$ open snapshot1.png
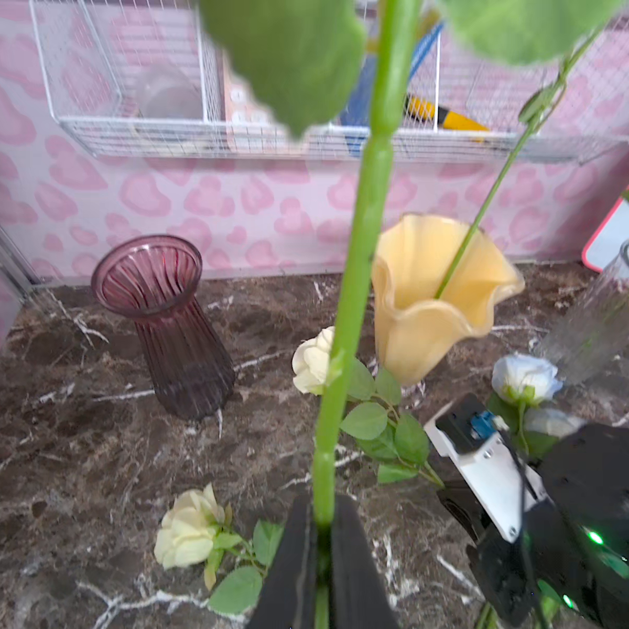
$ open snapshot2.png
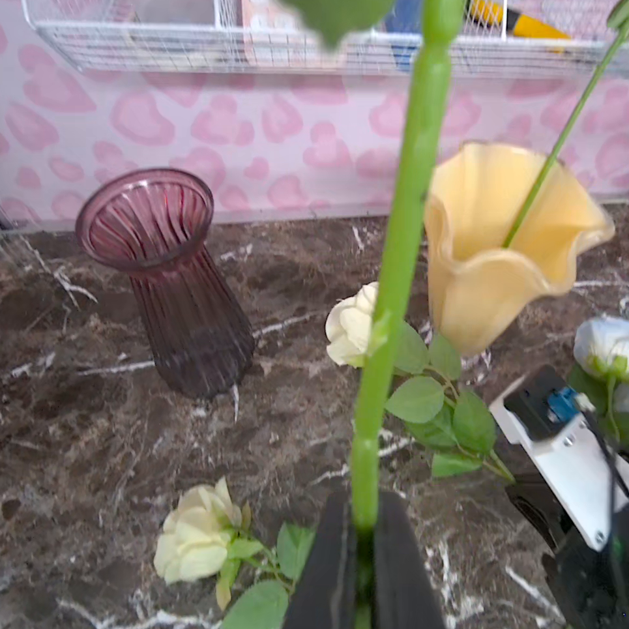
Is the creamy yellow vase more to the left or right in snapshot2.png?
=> right
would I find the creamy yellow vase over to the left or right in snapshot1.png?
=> right
